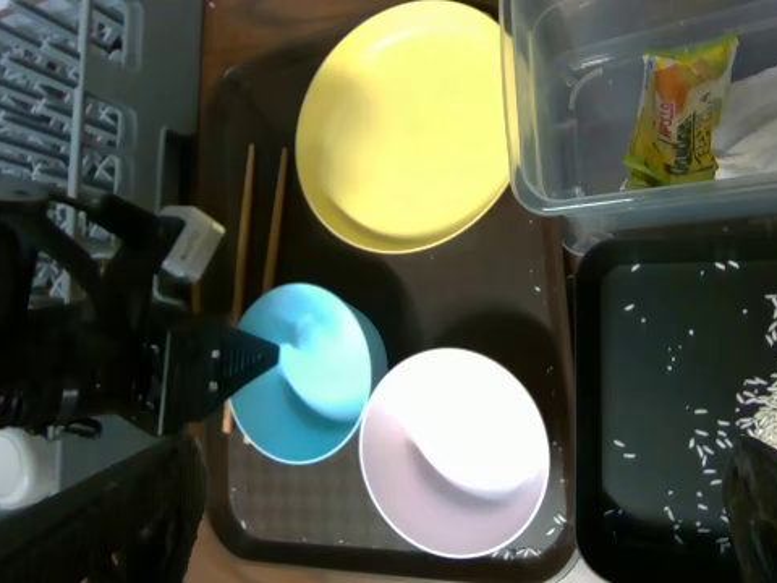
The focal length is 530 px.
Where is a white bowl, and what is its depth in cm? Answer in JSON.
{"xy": [454, 442], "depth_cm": 35.0}
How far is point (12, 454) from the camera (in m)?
0.366
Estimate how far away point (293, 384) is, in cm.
40.2
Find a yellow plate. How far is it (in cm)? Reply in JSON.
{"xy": [403, 175], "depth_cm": 38.6}
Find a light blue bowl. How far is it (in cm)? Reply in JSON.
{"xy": [298, 407], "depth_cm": 39.5}
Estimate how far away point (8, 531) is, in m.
0.063
